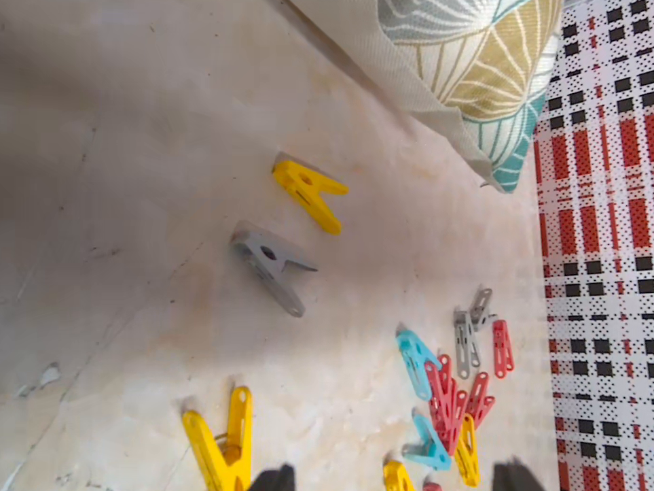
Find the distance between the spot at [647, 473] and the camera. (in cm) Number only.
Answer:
58.7
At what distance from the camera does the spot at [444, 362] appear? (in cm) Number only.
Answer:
38.7
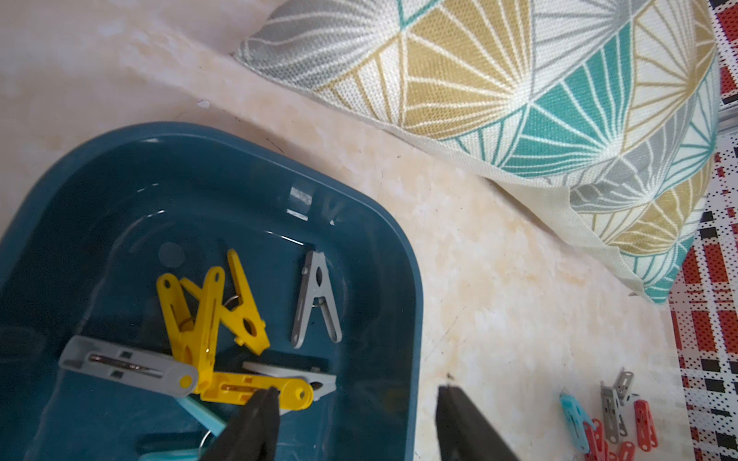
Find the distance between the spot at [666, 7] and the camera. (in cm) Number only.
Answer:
18.9
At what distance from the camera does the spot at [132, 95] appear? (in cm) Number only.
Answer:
16.6
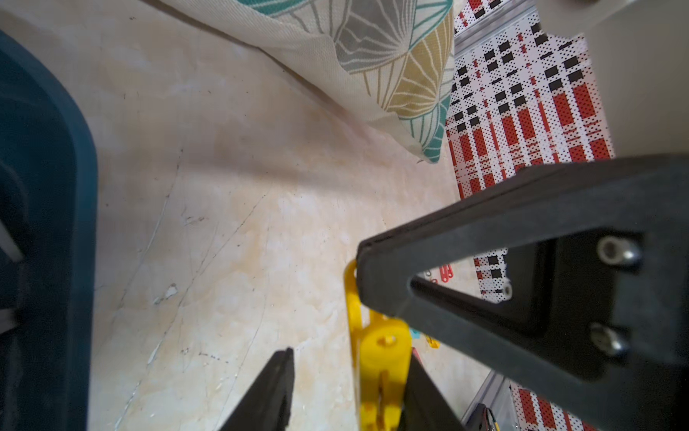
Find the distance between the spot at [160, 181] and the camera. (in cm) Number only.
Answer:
16.5
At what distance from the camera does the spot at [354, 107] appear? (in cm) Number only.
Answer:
25.2
